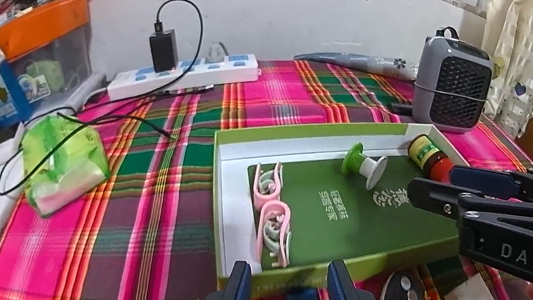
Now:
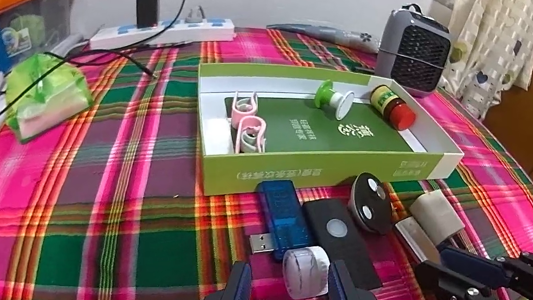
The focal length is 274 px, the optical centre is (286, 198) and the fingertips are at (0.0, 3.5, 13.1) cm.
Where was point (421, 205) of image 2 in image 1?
[457, 297]
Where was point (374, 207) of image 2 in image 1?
out of view
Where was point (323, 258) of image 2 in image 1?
out of view
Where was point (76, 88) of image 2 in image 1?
[89, 163]
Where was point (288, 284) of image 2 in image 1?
out of view
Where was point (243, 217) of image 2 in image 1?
out of view
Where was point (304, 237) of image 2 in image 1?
out of view
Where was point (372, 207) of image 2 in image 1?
out of view
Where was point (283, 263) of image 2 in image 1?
out of view
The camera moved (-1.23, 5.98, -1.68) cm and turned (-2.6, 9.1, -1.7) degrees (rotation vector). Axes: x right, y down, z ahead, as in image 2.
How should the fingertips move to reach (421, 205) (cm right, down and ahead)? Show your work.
Match in image 1: (457, 297)
Lens distortion: too large to triangulate
Depth by eye ≈ 19.2 cm
Right of the camera ≈ 10.4 cm
Down from the camera ≈ 0.6 cm
From the fingertips = (right, down, depth) - fingertips = (10.4, 0.6, 19.2) - (0.0, 3.5, 13.1) = (10.4, -2.9, 6.1) cm
Between the fingers? no
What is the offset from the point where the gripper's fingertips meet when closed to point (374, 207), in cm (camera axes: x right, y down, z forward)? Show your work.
Match in image 1: out of view, so can't triangulate
Depth by eye ≈ 18.1 cm
Right of the camera ≈ 6.0 cm
Down from the camera ≈ 0.6 cm
From the fingertips = (right, down, depth) - fingertips = (6.0, 0.6, 18.1) - (0.0, 3.5, 13.1) = (6.0, -2.9, 5.0) cm
Between the fingers? no
